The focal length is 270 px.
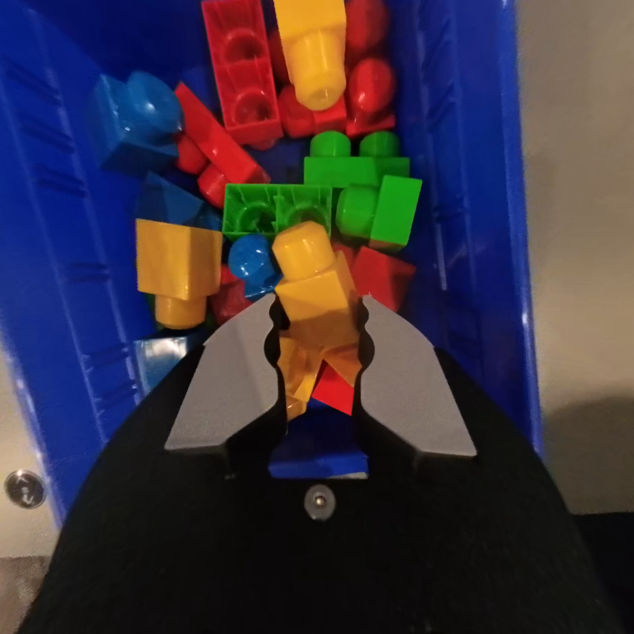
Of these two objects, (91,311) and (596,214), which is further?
(596,214)

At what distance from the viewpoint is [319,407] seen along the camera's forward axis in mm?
215

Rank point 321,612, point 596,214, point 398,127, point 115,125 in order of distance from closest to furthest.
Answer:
point 321,612 → point 115,125 → point 398,127 → point 596,214

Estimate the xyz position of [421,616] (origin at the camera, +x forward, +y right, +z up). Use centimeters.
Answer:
(3.8, 1.5, -4.3)

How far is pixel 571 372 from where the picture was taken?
209 mm

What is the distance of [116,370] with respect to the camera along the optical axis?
0.493ft

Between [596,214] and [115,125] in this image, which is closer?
[115,125]

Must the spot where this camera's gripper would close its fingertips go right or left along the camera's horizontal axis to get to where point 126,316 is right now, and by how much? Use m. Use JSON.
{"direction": "left", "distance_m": 0.115}

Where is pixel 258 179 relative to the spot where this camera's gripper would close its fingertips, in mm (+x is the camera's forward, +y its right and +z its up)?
(28, -38, 80)

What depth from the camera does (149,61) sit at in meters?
0.171

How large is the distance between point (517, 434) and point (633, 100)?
26.9 cm

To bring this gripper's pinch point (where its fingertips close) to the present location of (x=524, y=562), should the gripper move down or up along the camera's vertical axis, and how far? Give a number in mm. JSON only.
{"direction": "down", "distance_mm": 49}

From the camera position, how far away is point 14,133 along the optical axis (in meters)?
0.119

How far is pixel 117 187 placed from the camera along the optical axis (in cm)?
16.7

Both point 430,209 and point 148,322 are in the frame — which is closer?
point 430,209

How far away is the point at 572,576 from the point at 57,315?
190 millimetres

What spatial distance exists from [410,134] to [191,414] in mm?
181

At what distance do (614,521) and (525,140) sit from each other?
0.315 m

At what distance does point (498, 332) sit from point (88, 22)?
265mm

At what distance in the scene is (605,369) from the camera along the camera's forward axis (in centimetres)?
20.8

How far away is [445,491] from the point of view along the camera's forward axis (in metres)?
0.054

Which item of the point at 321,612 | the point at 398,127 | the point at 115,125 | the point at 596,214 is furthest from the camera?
the point at 596,214

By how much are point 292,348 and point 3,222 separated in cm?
13.7

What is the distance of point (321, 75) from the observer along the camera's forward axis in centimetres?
13.0

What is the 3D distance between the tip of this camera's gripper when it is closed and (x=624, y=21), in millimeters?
276

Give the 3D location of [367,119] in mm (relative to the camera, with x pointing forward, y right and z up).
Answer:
(161, 31, 120)

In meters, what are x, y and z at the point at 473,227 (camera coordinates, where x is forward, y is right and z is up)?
(0.118, 0.069, 0.040)
